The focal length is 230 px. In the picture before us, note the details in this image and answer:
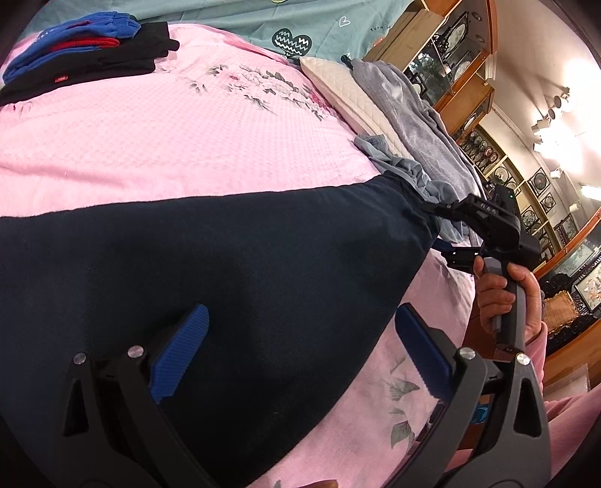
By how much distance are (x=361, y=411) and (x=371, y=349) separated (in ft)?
0.14

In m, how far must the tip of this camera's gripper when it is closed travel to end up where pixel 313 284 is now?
0.02

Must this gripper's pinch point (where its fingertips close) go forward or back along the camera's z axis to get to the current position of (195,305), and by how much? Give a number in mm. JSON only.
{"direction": "back", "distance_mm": 26}

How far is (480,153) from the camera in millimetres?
2757

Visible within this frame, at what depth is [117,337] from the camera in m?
0.07

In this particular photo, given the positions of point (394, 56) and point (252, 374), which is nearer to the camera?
point (252, 374)

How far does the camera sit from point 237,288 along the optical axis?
0.393 feet

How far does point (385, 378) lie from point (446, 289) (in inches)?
7.26

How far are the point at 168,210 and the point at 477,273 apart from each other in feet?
1.05

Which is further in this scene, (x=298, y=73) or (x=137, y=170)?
(x=298, y=73)

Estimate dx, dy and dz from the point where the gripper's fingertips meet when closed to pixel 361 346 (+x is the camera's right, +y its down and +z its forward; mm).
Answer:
(39, 35, 2)

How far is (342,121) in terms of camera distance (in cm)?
57.2

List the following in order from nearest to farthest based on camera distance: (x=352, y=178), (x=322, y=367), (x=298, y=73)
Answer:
(x=322, y=367) < (x=352, y=178) < (x=298, y=73)

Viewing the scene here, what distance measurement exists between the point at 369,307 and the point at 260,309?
0.268 ft

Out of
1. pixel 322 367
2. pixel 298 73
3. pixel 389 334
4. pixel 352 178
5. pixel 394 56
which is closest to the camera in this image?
pixel 322 367

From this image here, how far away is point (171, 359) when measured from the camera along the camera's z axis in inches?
2.59

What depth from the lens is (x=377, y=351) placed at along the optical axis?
0.15 meters

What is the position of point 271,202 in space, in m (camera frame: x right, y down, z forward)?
(-0.022, -0.027, 0.173)

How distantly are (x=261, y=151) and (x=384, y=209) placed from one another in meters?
0.16

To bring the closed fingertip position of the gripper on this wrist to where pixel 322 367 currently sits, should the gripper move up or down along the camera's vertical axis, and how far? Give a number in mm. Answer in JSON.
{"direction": "down", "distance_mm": 37}

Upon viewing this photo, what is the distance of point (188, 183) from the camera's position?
6.70 inches

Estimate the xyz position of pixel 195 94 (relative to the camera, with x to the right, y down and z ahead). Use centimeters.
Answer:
(-14.5, -20.0, 25.1)

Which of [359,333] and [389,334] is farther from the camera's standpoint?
[389,334]

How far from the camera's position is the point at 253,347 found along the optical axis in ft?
0.35

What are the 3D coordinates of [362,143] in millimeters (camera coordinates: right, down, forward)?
(134, -204, 458)

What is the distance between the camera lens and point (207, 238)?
4.93 inches

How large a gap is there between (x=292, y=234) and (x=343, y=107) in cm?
53.1
